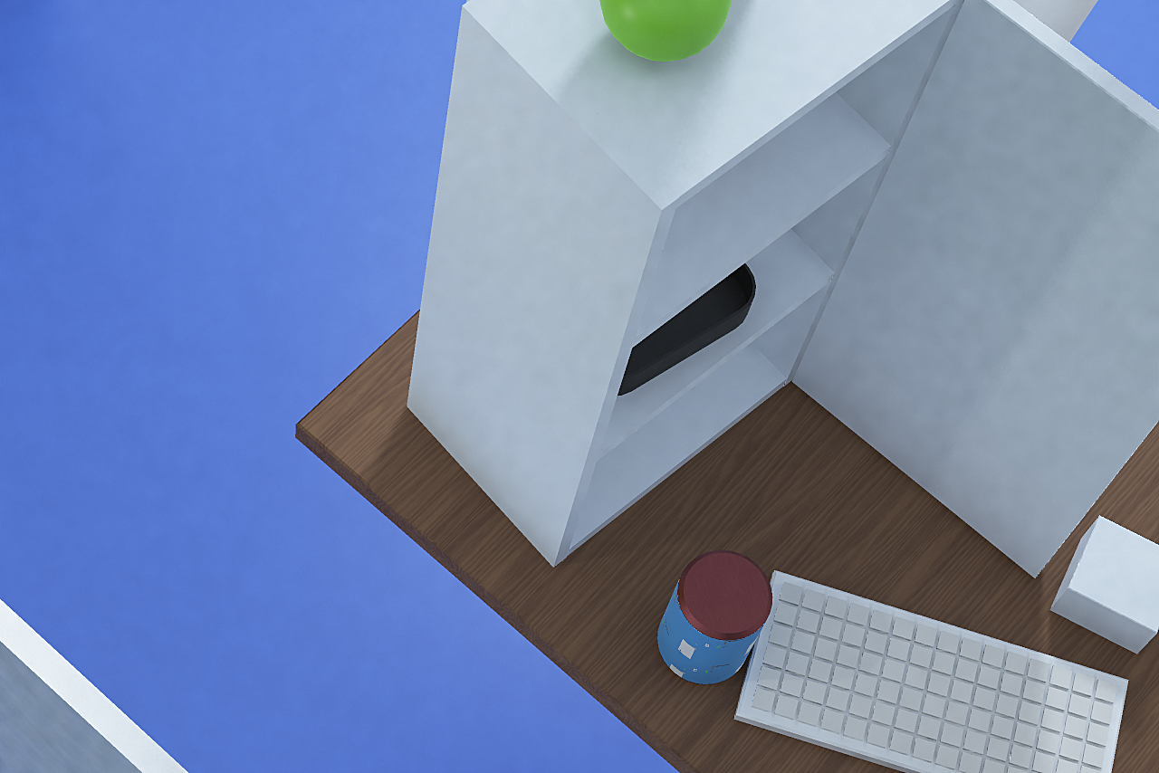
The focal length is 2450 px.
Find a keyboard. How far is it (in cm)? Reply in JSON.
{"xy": [922, 690], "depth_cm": 196.0}
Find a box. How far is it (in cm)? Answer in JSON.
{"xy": [1113, 586], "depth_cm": 198.1}
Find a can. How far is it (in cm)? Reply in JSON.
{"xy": [714, 616], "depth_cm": 186.2}
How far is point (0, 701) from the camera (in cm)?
175.7
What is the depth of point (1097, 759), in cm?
194.9
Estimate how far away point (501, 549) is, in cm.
198.4
